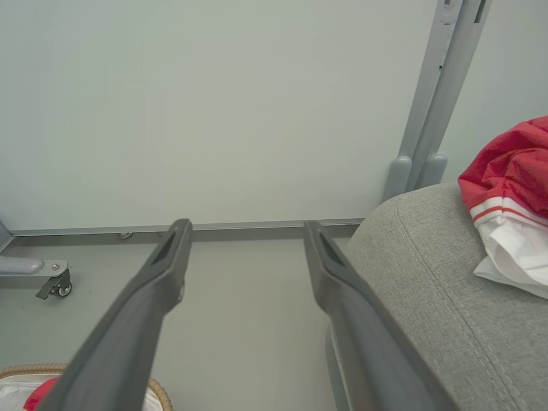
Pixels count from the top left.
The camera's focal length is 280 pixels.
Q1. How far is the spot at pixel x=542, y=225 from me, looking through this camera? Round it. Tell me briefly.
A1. Roughly 22 centimeters from the viewpoint.

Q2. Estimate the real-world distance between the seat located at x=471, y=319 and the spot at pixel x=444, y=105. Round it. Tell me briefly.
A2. Approximately 46 centimeters.

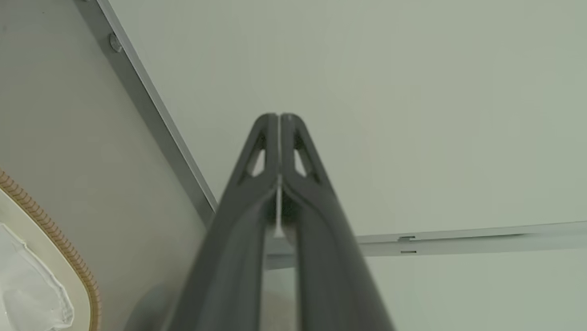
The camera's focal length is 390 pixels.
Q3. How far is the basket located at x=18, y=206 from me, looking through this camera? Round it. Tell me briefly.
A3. Roughly 38 centimeters from the viewpoint.

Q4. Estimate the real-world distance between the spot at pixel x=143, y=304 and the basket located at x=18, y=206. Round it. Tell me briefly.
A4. Approximately 46 centimeters.

